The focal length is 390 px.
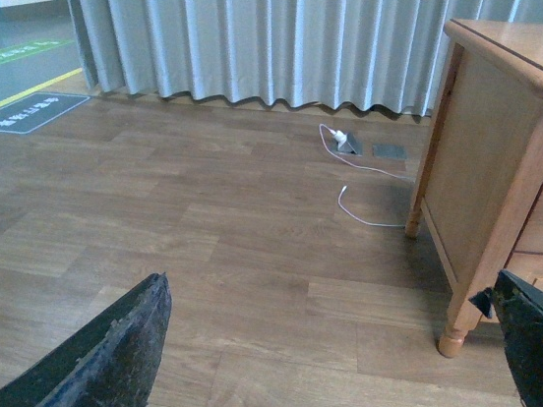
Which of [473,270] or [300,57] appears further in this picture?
[300,57]

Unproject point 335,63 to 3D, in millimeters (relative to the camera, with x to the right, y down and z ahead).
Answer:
(273, -591, 1655)

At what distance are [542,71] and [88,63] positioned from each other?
1.878 meters

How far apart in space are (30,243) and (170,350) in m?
0.517

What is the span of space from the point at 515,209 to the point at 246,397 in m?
0.499

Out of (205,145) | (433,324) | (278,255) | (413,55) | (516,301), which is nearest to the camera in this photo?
(516,301)

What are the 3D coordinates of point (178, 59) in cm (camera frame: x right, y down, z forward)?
(-41.2, -64.1, 177.1)

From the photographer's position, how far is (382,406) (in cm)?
62.5

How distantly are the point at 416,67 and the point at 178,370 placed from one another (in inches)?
60.14

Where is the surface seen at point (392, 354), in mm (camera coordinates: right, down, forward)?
(224, 281, 713)

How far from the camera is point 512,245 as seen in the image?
1.753 feet

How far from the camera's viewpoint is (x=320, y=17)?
5.261 ft

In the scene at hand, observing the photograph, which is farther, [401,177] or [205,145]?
[205,145]

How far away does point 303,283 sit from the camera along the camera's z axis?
876 mm

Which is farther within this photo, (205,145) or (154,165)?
(205,145)

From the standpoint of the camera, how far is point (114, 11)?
5.425ft

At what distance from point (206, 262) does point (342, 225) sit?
1.250ft

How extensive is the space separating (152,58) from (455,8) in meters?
1.268

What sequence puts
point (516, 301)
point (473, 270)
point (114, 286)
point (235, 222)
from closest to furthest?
1. point (516, 301)
2. point (473, 270)
3. point (114, 286)
4. point (235, 222)

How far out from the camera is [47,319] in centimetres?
78.6

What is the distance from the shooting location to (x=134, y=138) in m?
1.510

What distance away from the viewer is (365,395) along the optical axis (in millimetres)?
642

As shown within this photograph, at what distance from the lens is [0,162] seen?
1329mm
